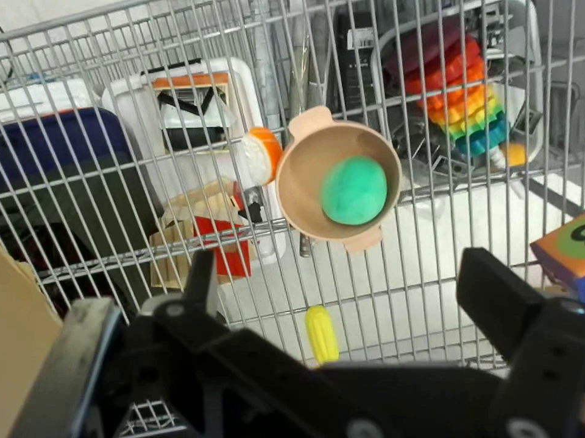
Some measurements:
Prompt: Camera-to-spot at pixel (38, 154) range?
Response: The depth is 800 mm.

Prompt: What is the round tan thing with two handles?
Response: A bowl

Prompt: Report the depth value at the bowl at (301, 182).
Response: I'd estimate 452 mm.

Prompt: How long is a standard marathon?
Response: A standard marathon is about 42.2 kilometres long.

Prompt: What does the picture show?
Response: A robot gripper is above a wire rack holding a tan bowl with a green object in it, a yellow object and an orange and white object, with assorted items visible beneath the wires.

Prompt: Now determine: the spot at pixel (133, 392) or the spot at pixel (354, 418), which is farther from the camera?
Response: The spot at pixel (133, 392).

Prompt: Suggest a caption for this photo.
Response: A gripper reaches over a wire rack with colourful objects on and below it.

